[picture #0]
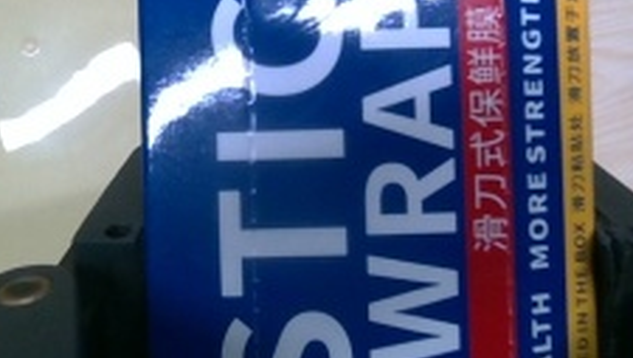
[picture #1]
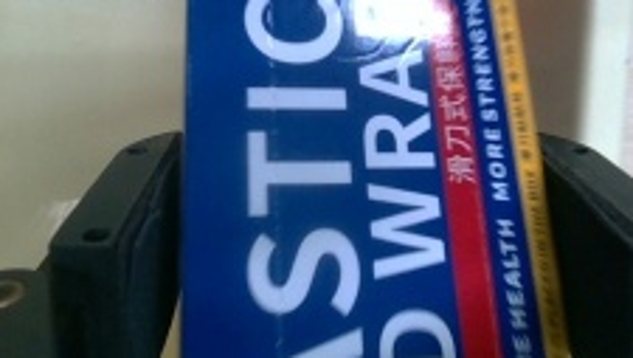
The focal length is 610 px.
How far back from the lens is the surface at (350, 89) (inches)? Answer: 3.2 inches.
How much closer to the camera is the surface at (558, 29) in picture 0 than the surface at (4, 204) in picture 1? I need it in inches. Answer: 6.1 inches.
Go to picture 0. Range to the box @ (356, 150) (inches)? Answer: 2.7 inches.
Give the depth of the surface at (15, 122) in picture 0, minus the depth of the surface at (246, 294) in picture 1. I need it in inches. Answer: 10.4 inches.
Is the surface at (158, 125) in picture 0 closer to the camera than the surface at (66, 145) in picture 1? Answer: Yes.
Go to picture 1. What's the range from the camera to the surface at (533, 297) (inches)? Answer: 3.0 inches.
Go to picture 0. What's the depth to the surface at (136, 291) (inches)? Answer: 2.9 inches.
